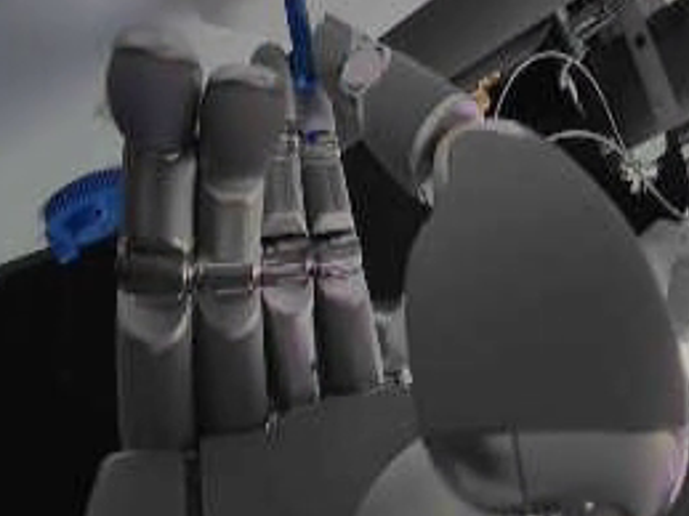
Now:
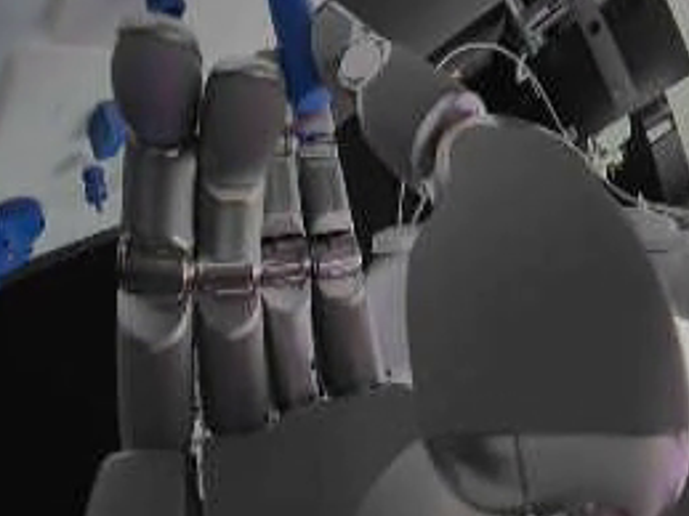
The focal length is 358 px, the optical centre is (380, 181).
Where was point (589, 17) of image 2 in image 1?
[634, 30]
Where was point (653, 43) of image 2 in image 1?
out of view
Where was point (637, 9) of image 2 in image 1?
[681, 26]
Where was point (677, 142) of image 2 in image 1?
out of view
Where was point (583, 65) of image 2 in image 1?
[626, 78]
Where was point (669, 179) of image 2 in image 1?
out of view
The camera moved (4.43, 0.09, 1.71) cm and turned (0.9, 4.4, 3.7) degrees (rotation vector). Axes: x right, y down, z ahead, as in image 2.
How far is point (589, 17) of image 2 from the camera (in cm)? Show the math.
Match in image 1: (634, 30)
Lens distortion: too large to triangulate
Depth by eye ≈ 101.7 cm
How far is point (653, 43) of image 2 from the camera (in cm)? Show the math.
Match in image 1: out of view, so can't triangulate
Depth by eye ≈ 91.3 cm
